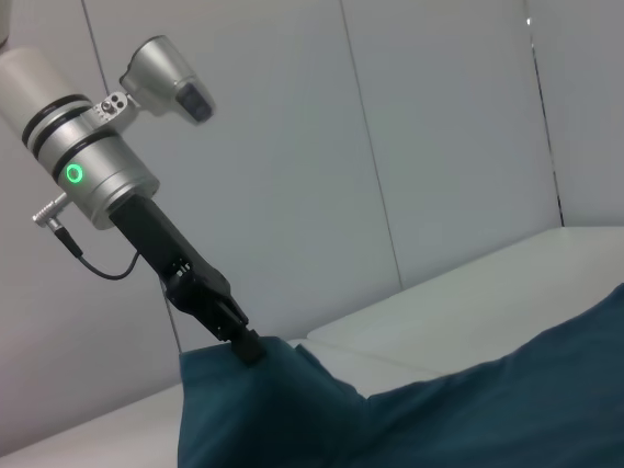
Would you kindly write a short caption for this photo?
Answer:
A robot arm with a black gripper holds a dark teal cloth in front of white panels.
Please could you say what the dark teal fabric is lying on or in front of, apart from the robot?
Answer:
The fabric is in front of a white surface, with pale wall panels behind it.
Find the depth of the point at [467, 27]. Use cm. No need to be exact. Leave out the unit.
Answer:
117
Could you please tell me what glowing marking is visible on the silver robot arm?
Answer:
A green ring
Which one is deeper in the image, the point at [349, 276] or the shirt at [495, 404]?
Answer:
point at [349, 276]
